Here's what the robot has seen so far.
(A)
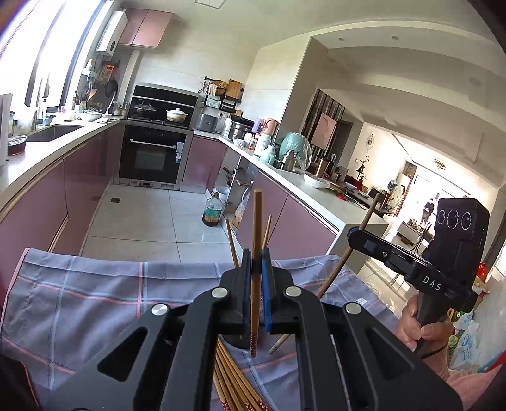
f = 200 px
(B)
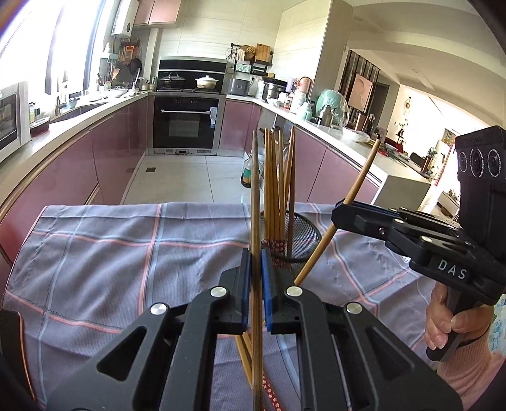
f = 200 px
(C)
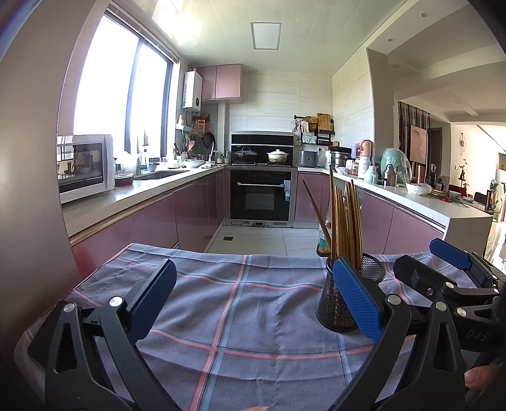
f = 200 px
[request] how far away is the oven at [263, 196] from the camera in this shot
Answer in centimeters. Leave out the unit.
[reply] 242
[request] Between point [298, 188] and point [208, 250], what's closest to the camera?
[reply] point [208, 250]
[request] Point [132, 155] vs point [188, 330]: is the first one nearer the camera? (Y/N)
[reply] N
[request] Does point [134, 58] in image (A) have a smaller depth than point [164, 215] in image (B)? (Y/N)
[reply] N
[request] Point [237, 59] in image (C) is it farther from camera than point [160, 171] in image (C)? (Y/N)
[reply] Y
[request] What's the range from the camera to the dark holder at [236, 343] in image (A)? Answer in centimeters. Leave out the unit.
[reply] 26
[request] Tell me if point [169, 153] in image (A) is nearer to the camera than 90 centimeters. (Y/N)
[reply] N
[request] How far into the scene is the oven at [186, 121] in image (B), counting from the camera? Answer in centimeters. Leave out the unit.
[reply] 201
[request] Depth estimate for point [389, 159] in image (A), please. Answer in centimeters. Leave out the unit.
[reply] 429
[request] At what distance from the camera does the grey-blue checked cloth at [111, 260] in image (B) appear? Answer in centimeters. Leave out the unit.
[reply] 22
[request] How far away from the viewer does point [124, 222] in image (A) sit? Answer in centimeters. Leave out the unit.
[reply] 142
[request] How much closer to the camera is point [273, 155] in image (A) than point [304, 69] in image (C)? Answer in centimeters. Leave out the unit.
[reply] 71
